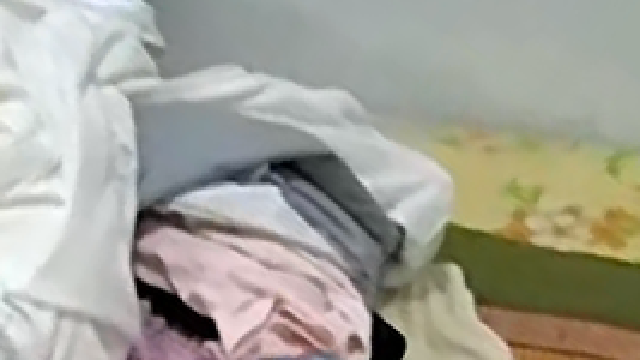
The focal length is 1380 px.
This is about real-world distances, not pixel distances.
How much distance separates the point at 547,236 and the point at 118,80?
1.375 feet

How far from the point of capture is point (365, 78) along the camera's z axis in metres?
1.431

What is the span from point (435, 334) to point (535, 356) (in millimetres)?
74

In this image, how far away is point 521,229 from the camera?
1194 mm

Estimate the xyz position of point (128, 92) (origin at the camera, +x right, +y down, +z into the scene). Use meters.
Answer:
(-0.132, -0.060, 0.944)

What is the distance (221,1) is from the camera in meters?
1.450

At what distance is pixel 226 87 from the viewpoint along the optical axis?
3.120ft

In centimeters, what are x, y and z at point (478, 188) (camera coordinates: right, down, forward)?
(14.2, 0.8, 125.7)

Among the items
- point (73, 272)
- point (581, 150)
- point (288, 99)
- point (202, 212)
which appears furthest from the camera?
point (581, 150)

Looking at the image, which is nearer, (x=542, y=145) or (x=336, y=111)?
(x=336, y=111)

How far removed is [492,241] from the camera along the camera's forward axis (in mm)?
1156

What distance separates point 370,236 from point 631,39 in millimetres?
496

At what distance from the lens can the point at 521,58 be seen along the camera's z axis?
1372 mm

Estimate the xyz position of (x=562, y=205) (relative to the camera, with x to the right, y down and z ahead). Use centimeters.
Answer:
(21.3, 2.2, 123.5)

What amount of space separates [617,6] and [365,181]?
46.7cm

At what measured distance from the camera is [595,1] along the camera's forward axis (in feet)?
4.369

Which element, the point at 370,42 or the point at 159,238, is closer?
the point at 159,238

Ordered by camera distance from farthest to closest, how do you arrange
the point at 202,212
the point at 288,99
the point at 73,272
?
the point at 288,99 > the point at 202,212 > the point at 73,272

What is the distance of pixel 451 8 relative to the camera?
1385mm

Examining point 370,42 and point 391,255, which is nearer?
point 391,255

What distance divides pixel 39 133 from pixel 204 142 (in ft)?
0.499

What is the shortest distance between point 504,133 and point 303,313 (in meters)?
0.579

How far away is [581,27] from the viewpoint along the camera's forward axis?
4.396ft
